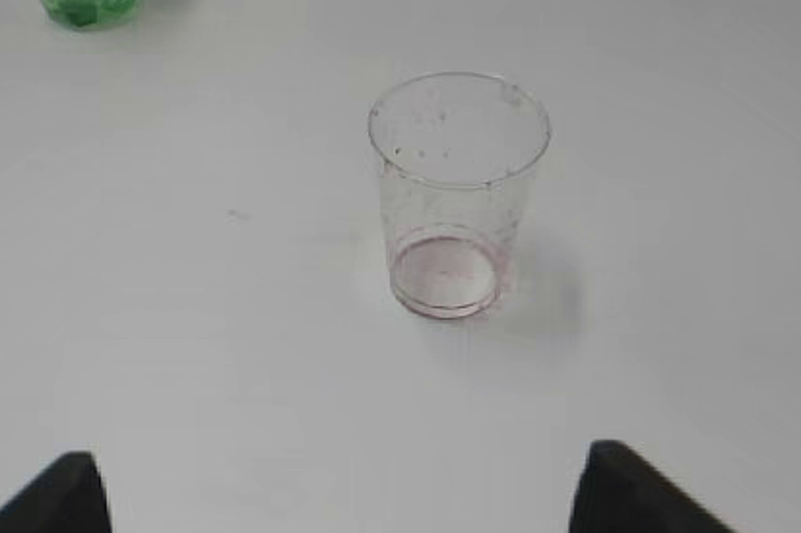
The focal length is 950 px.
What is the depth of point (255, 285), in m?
0.448
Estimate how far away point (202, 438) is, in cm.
39.8
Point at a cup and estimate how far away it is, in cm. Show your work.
Pixel: (458, 140)
Edge pixels: (451, 71), (484, 307)
Size in the image = √((484 - 451)² + (307 - 71)²) = 238 px
True size ≈ 10.5 cm
Depth = focal length · true size / size in the image = 950 · 10.5 / 238 = 41.9 cm
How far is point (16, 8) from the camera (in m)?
0.589
